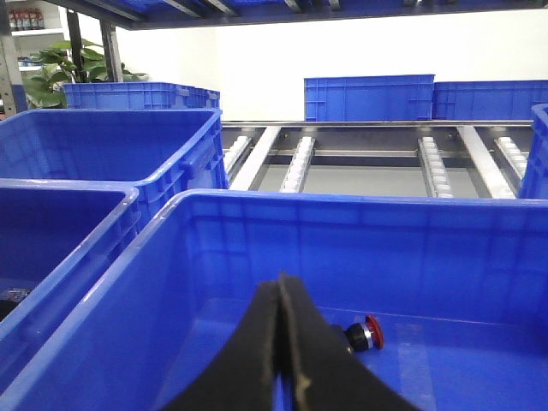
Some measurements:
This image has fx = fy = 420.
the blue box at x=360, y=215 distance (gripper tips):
34 cm
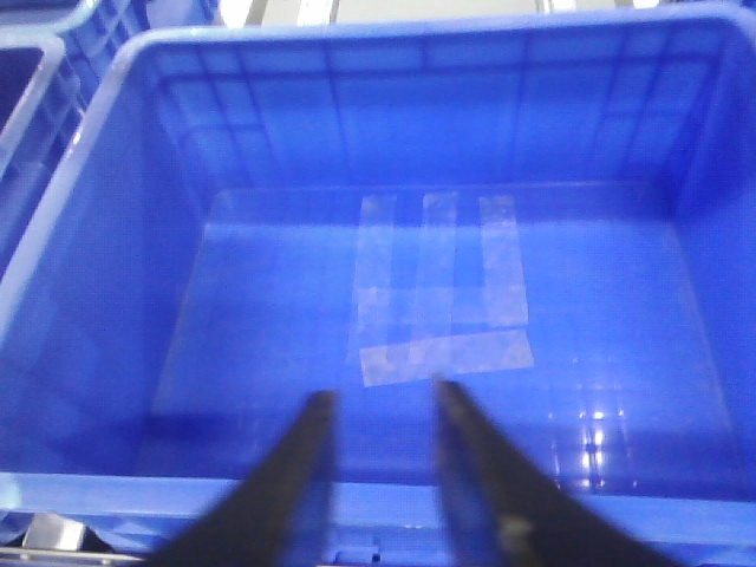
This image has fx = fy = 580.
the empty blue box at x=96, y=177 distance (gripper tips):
31 cm
